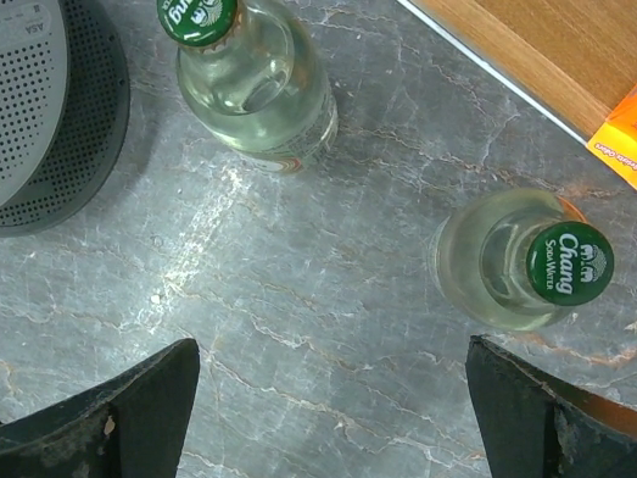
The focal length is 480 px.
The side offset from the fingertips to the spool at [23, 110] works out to 174mm to the left.
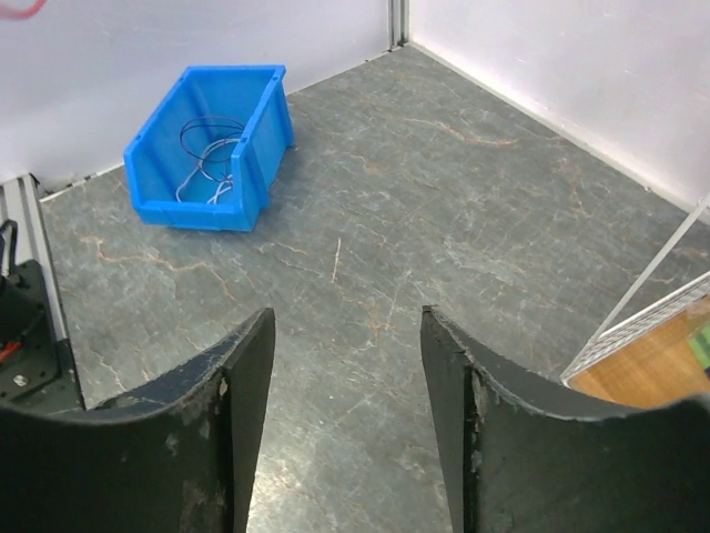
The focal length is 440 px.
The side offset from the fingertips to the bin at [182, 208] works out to 203mm to the left.
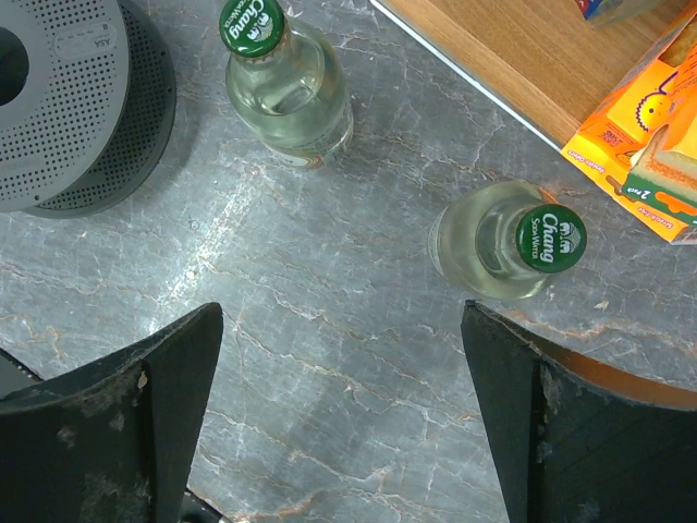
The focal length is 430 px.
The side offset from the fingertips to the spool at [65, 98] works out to 184mm to the left.
